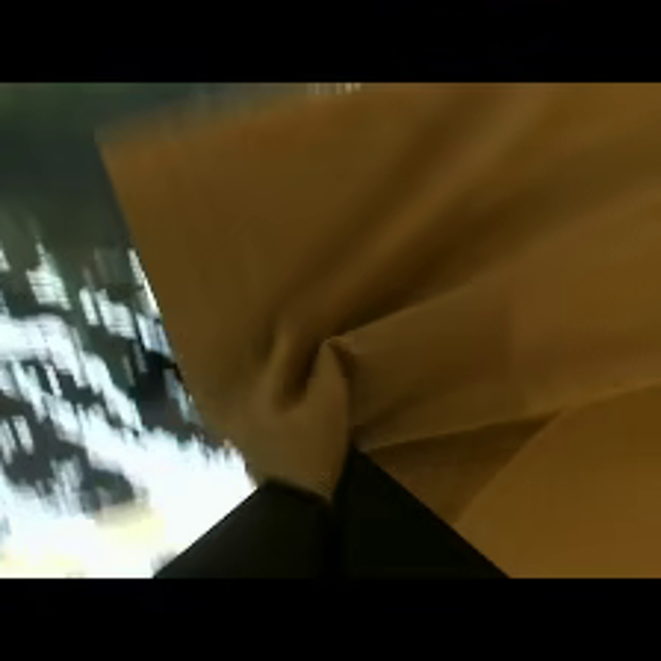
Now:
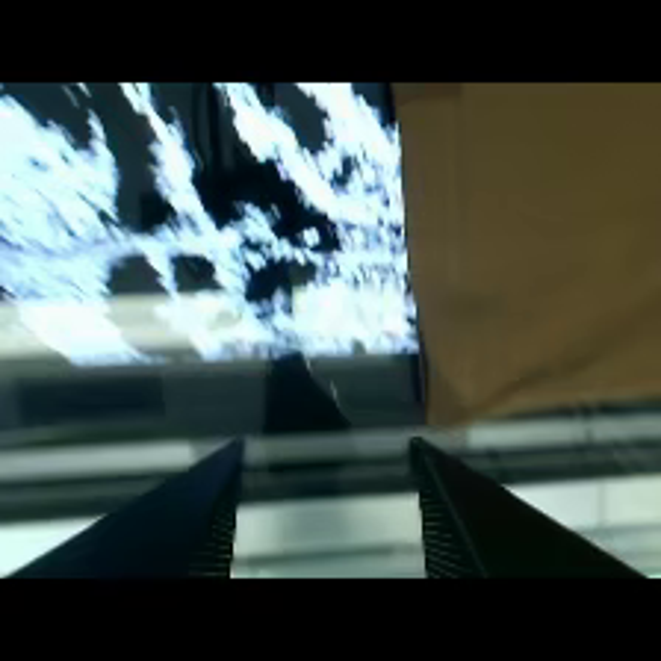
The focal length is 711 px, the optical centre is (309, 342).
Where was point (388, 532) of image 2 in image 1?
out of view
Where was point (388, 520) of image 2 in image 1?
out of view
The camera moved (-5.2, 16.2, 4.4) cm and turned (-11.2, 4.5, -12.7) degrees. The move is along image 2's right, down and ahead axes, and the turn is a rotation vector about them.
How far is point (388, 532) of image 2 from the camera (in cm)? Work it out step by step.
Match in image 1: out of view, so can't triangulate
Depth ≈ 29.9 cm
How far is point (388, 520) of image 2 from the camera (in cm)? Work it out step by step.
Match in image 1: out of view, so can't triangulate
Depth ≈ 29.6 cm
